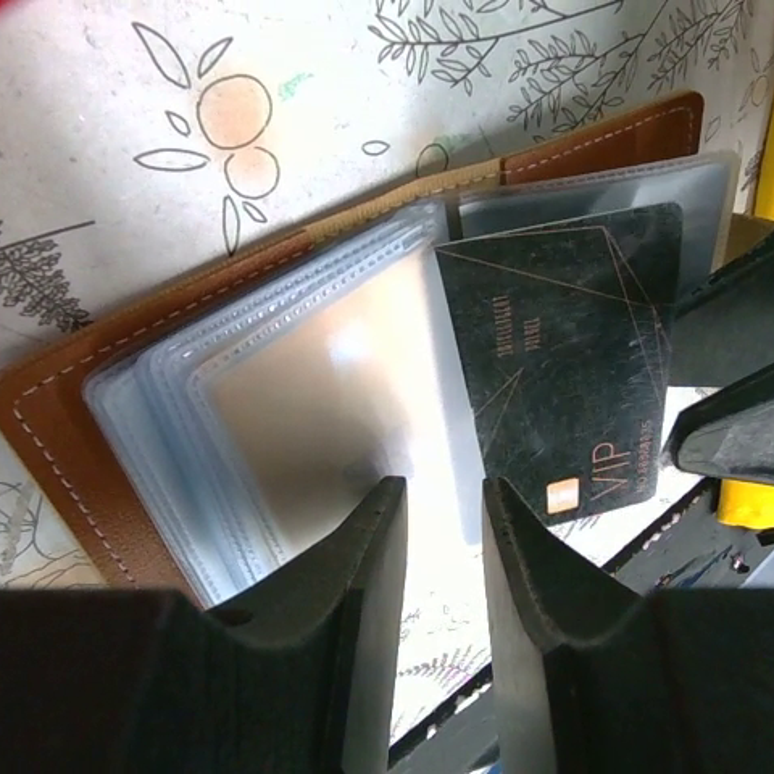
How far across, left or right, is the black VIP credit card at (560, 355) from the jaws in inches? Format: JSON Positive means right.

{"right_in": 1.0}

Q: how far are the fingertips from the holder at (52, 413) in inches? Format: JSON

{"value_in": 3.0}

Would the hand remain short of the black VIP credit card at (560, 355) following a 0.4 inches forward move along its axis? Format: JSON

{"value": true}

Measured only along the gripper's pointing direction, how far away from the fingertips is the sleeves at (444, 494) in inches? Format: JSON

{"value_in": 0.3}

